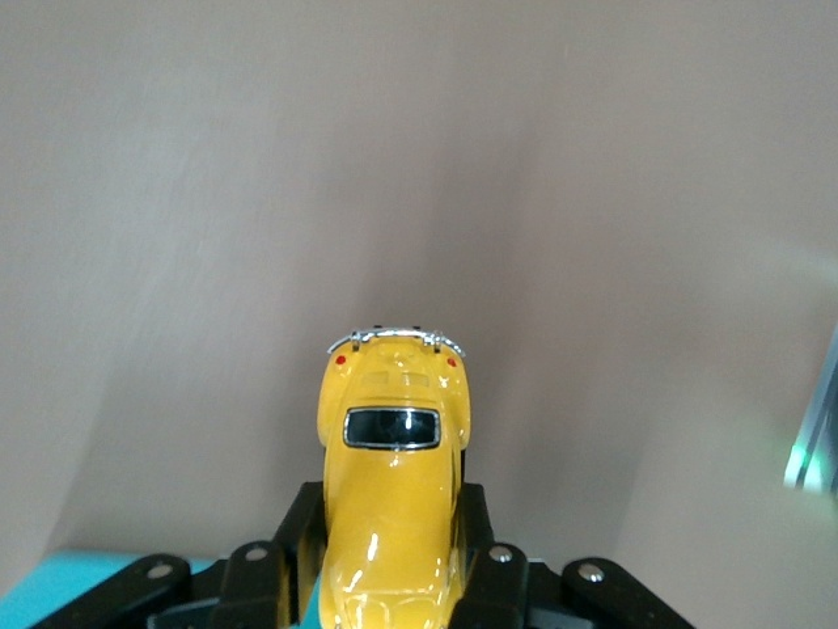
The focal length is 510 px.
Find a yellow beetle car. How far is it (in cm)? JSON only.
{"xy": [394, 413], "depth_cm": 13.8}
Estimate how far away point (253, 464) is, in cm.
28.2
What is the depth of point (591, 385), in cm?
32.9
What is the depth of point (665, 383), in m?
0.343
